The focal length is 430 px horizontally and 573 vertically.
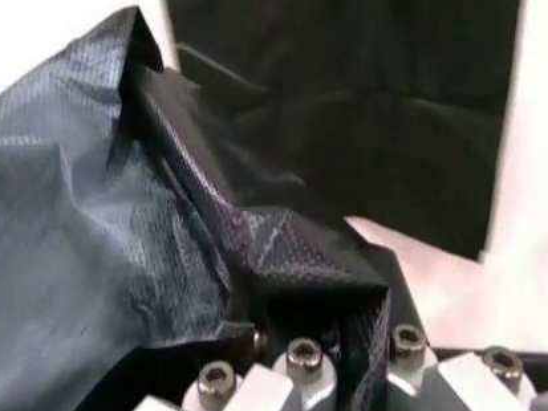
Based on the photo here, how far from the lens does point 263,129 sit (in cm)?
42.9

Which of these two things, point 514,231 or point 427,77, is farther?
point 514,231

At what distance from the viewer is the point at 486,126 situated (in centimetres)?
36.9

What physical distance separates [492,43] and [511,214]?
17.7 cm

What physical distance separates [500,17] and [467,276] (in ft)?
0.806

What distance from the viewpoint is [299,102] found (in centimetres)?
41.5

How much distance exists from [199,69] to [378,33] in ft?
0.528

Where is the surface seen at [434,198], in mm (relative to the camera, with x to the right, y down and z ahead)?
(155, -5, 417)

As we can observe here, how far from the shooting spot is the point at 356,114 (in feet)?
1.344

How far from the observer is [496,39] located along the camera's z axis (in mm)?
339

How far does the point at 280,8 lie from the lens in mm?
380

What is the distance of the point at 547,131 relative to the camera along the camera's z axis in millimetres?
418

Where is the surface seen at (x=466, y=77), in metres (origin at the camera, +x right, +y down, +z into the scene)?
(0.159, -0.079, 0.359)

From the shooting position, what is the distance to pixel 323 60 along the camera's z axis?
0.395 metres

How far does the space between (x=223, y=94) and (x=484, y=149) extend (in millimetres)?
239

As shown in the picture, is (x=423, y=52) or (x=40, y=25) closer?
(x=423, y=52)

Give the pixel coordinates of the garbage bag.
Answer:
[57,244]
